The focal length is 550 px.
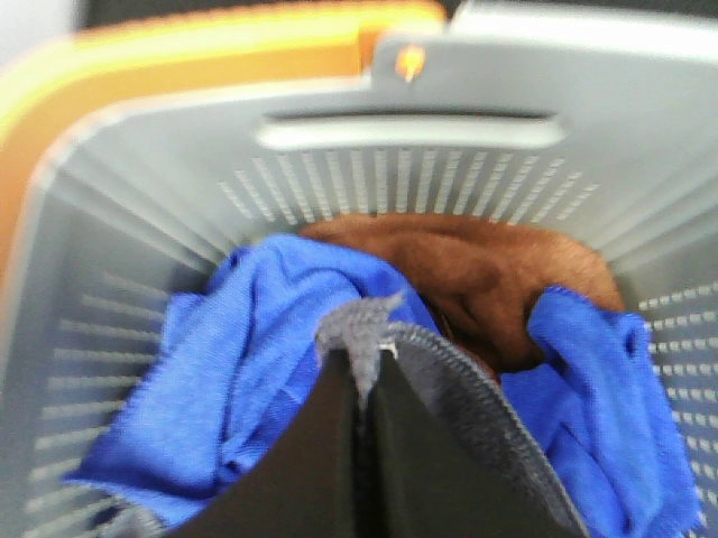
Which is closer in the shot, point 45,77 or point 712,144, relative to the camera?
point 45,77

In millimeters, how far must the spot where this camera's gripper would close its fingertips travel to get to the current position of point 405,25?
101

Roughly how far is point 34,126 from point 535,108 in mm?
160

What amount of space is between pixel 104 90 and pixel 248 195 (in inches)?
3.95

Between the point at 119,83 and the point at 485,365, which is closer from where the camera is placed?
the point at 119,83

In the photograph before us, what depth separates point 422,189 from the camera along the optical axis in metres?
0.269

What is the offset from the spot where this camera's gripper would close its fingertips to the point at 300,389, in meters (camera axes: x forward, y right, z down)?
(0.133, -0.026, 0.035)

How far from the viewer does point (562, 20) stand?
15.6 cm

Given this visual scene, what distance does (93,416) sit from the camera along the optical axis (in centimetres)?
22.3

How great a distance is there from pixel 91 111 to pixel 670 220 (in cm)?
22.5

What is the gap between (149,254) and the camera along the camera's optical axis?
25.5 cm

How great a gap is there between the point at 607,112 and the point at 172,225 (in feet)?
0.620

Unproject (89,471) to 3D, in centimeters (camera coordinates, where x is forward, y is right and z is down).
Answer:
(21.4, -10.3, 8.7)

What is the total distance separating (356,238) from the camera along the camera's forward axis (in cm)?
30.1

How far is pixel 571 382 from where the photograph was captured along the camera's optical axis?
0.777 feet

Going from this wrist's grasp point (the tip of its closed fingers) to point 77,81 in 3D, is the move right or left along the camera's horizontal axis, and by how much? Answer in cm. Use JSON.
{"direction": "left", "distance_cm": 8.2}

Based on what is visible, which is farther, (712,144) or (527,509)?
(712,144)

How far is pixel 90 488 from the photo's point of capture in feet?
0.730

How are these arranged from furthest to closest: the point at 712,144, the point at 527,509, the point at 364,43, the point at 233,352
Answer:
the point at 233,352 > the point at 712,144 > the point at 364,43 > the point at 527,509

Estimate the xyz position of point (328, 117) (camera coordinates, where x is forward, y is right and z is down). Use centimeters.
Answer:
(21.7, -1.1, -5.0)

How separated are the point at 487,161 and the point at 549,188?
39 mm

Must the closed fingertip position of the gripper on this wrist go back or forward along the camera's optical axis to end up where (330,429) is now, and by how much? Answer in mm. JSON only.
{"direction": "back", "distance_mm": 37}

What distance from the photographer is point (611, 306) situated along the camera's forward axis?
28.6cm

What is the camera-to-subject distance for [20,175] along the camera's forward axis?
172 mm

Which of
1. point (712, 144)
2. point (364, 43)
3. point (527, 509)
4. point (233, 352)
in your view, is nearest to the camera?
point (527, 509)

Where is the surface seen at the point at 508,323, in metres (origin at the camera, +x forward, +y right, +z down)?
(0.291, 0.080, 0.041)

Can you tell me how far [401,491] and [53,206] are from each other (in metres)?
0.166
